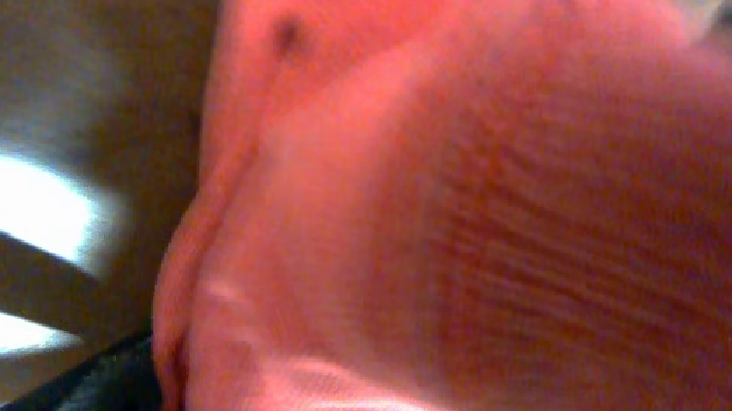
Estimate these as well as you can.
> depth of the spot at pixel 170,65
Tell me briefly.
Somewhere near 7.2 cm.
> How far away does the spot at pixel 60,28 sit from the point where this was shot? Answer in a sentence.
The spot at pixel 60,28 sits about 6.1 cm away.
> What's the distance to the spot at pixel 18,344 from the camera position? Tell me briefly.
8.0 cm from the camera.
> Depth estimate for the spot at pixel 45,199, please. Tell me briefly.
Roughly 7.1 cm from the viewpoint.
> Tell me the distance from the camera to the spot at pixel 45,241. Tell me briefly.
Depth: 7.4 cm.
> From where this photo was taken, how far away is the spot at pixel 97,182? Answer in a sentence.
I'd estimate 7.4 cm.
